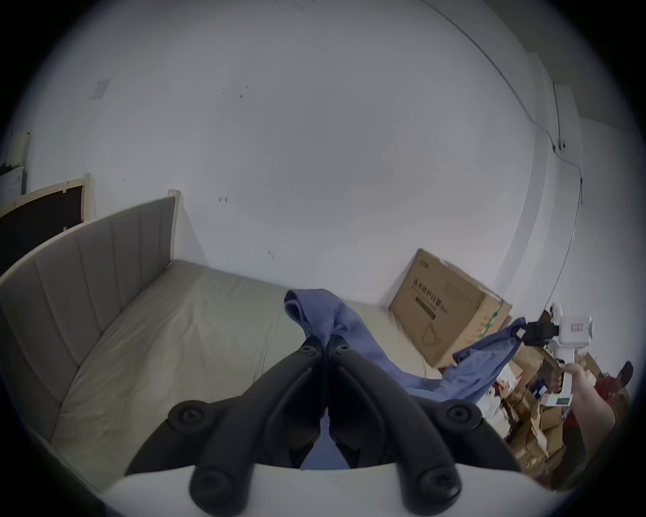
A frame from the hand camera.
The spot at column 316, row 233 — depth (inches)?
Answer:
approximately 41.3 inches
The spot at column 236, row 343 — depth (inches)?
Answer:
approximately 24.2 inches
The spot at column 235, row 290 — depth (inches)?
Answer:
approximately 35.6 inches
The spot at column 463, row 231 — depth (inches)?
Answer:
approximately 48.9 inches
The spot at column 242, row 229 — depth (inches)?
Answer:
approximately 37.7 inches
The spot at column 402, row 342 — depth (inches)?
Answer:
approximately 39.4 inches
